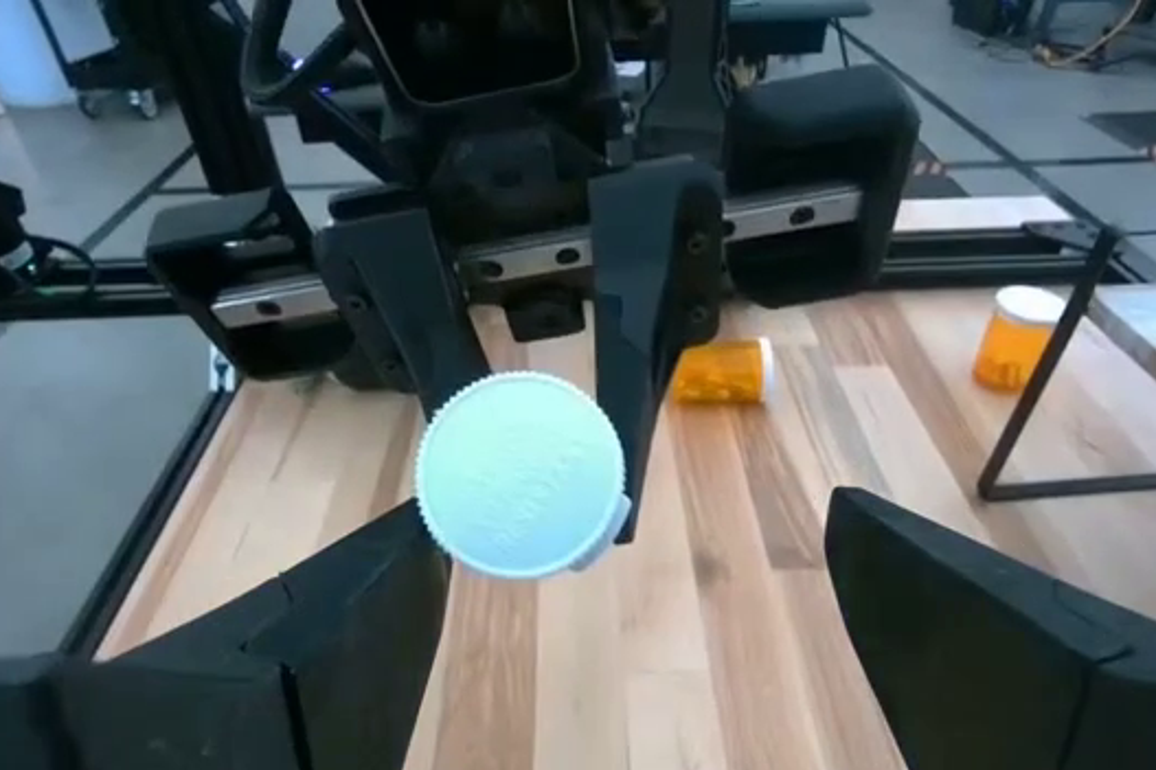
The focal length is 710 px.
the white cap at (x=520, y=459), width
Close to 0.027 metres.
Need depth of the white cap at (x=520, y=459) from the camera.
It's roughly 0.090 metres from the lens.
